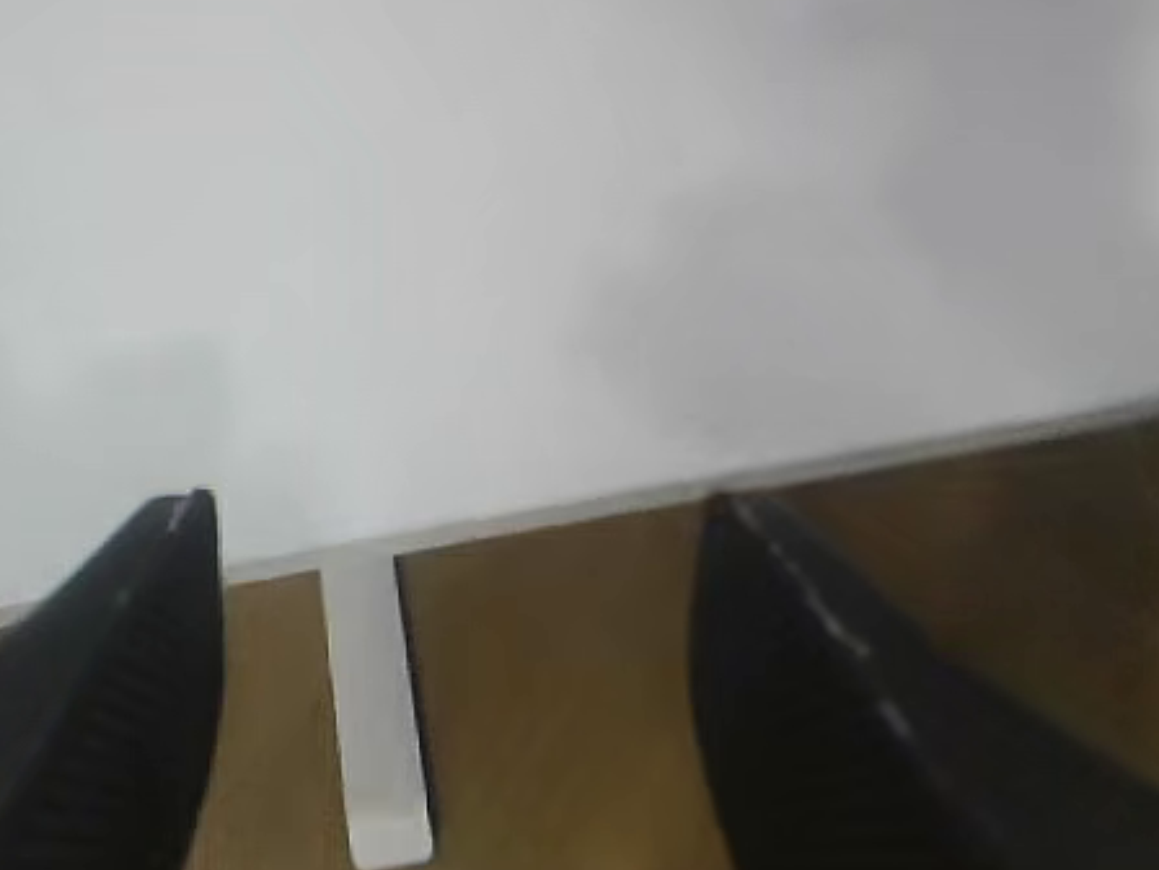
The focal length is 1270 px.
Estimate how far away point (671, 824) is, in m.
1.023
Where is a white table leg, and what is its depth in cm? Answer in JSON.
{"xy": [376, 718], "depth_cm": 100.1}
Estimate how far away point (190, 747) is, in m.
0.107
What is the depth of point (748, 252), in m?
0.343
